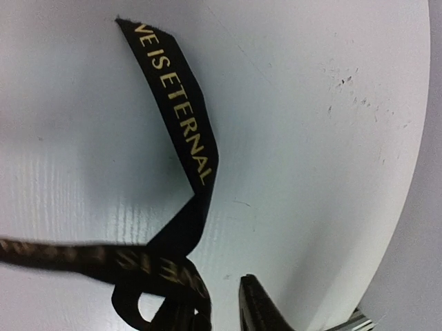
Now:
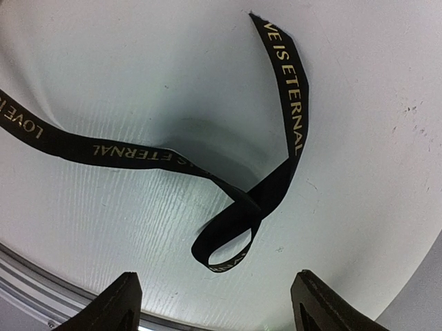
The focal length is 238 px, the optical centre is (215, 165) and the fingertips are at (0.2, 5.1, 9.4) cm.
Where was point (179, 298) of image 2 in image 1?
out of view
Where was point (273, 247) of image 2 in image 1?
[220, 277]
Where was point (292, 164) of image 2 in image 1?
[201, 198]
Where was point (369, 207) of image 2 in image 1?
[319, 204]
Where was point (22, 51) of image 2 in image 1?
out of view
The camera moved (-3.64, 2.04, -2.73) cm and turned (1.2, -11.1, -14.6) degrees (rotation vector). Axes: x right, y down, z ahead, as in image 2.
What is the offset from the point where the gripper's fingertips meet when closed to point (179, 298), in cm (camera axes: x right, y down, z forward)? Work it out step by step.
In image 1: out of view, so can't triangulate
Depth ≈ 20.9 cm
Right of the camera ≈ -3.6 cm
Down from the camera ≈ 13.2 cm
From the fingertips = (right, down, depth) - fingertips = (-3.6, 13.2, 20.9) - (0.2, 5.1, 9.4) = (-3.8, 8.1, 11.5) cm
Between the fingers? no
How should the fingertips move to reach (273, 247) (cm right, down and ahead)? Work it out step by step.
In image 1: (220, 277)
Lens distortion: noticeable, but triangulation still works here
Corrected for the turn = (220, 277) rotated by (-1.2, 11.1, 14.6) degrees = (237, 288)
Parallax in y = 288 - 247 = 41 px
Pixels from centre = 288 - 165 = 123 px
Depth = (focal length · move down - pixels from centre · move ahead) / parallax = (238 · 2.04 - 123 · (-2.73)) / 41 = (485.52 - (-335.79)) / 41 = 821.31 / 41 = 20.0 cm
Right of the camera ≈ 5.2 cm
Down from the camera ≈ 7.3 cm
From the fingertips = (right, down, depth) - fingertips = (5.2, 7.3, 20.0) - (0.2, 5.1, 9.4) = (5.0, 2.2, 10.6) cm
Between the fingers? no
